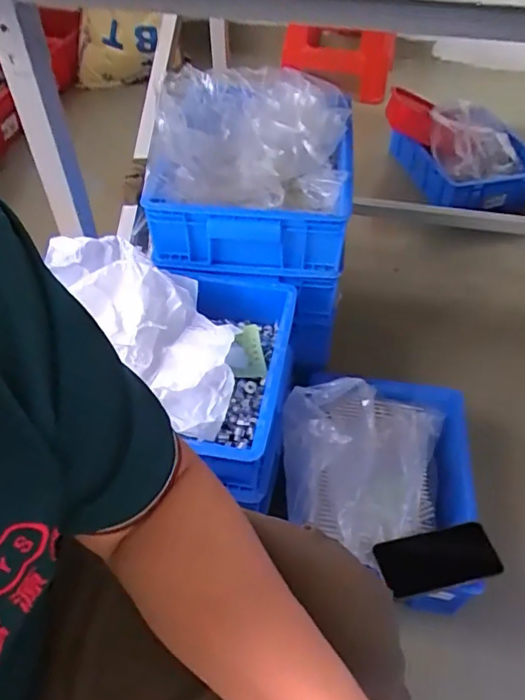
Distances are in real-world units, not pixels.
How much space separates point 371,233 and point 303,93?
0.461m

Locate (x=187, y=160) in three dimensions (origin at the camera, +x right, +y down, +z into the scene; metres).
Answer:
(-0.111, -0.279, 0.776)

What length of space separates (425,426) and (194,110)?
656 mm

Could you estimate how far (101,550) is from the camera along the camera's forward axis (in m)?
0.377

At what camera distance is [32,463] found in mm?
238

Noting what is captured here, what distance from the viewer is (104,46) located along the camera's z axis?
1513 millimetres

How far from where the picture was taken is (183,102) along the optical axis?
0.845m

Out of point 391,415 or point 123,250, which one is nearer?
point 123,250

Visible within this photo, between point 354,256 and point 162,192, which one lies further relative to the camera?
point 354,256

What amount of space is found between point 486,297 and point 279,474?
2.491 ft

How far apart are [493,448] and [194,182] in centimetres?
68.1

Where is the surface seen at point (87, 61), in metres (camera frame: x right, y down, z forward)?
(-0.525, -0.866, 1.586)

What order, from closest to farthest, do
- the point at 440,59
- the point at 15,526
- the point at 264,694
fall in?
1. the point at 15,526
2. the point at 264,694
3. the point at 440,59

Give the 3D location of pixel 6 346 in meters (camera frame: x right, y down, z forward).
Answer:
(-0.107, -0.001, 0.220)

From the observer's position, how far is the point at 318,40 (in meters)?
1.715

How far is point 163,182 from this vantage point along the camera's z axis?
0.730 m

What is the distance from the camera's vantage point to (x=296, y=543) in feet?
1.305

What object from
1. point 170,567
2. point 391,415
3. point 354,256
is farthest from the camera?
point 354,256

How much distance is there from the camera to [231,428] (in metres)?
0.697

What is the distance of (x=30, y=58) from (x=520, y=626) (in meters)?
1.039

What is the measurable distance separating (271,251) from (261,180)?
120 mm

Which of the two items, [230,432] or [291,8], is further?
[230,432]

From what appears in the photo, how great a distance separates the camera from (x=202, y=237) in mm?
760
